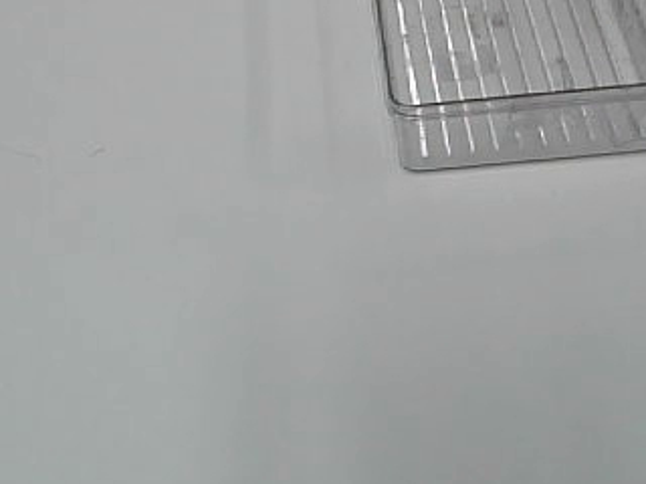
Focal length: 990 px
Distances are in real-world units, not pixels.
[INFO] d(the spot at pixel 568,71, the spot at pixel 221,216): 184mm
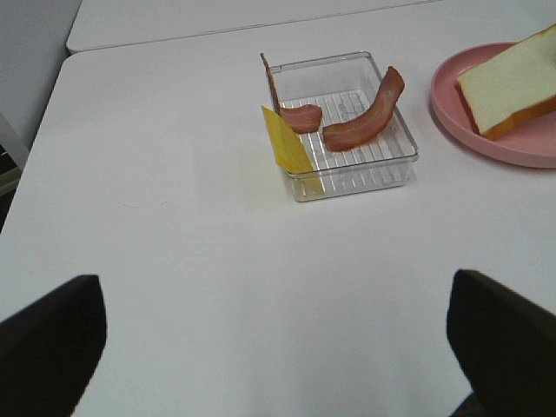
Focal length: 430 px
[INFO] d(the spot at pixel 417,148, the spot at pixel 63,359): 382mm
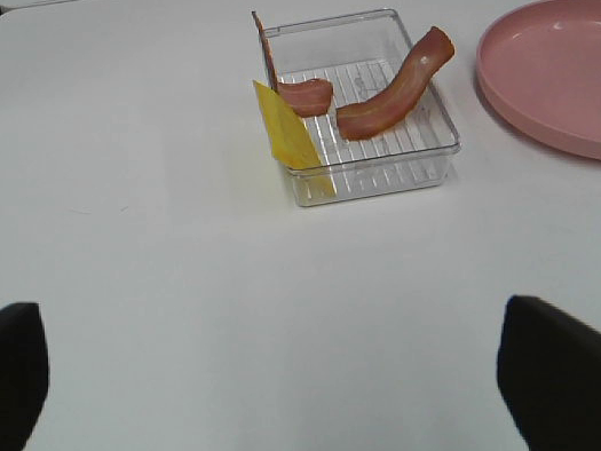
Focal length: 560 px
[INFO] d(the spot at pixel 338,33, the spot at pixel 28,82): 324mm
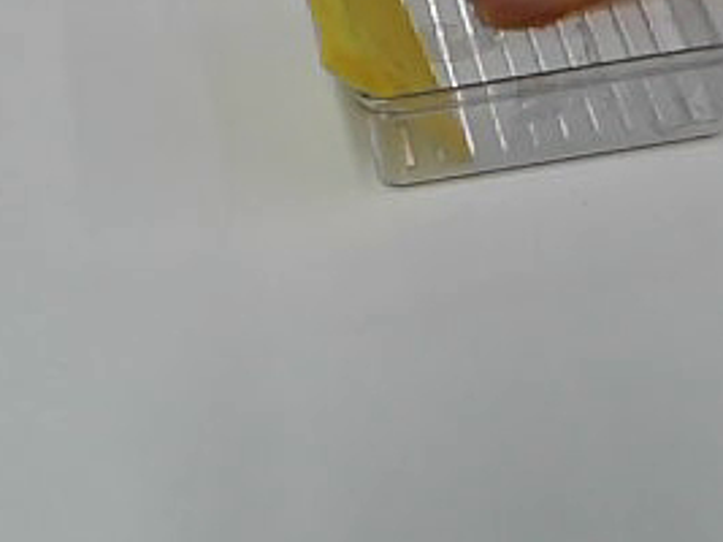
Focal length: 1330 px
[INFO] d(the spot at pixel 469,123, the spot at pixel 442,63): 54mm
